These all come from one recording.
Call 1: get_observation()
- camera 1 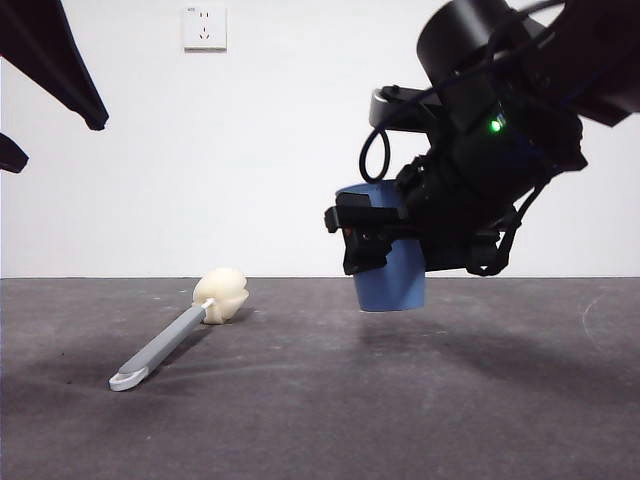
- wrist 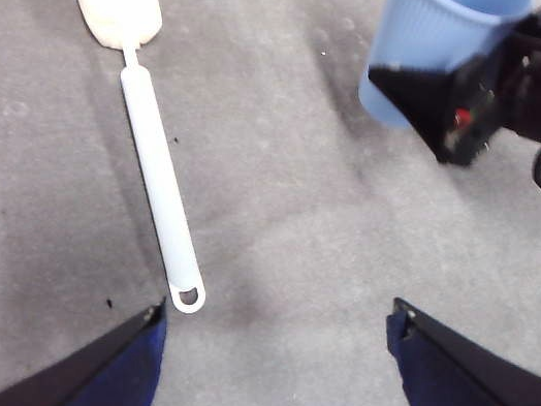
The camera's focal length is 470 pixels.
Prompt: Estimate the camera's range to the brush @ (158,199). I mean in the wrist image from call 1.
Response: Roughly 0.284 m

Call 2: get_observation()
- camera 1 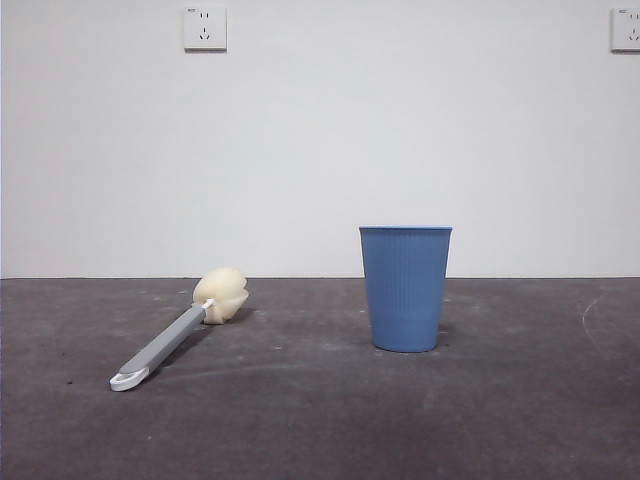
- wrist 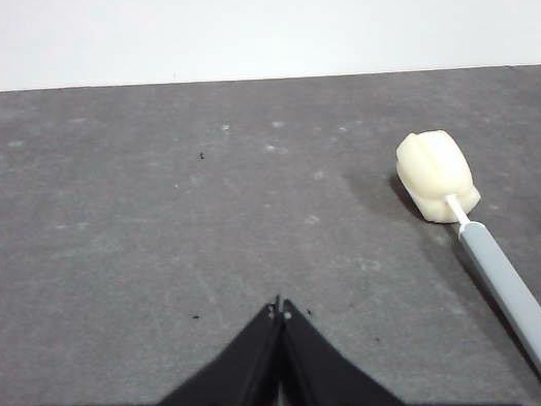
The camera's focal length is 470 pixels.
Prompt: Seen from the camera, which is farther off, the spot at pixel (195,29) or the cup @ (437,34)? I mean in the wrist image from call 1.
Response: The spot at pixel (195,29)

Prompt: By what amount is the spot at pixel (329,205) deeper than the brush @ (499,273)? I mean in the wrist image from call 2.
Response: Roughly 0.116 m

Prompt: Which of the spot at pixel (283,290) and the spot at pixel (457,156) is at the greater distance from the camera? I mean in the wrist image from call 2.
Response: The spot at pixel (457,156)

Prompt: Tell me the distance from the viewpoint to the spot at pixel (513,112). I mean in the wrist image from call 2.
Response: Roughly 0.595 m

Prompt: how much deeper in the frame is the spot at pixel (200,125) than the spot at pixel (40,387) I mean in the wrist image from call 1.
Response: Roughly 0.255 m

